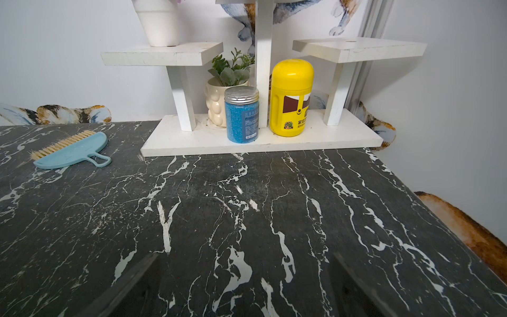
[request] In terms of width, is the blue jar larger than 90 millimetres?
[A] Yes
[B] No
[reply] [B]
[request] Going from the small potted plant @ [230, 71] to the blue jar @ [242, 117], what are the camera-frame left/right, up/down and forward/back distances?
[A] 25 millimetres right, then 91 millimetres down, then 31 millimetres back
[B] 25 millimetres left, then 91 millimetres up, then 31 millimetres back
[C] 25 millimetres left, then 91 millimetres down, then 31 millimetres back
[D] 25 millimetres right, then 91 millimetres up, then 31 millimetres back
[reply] [A]
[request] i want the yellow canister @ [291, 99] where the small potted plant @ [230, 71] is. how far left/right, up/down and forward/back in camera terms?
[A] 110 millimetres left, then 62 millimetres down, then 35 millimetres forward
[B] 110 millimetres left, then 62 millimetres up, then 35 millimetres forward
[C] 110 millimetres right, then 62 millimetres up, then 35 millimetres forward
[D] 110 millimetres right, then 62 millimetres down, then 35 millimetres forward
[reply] [B]
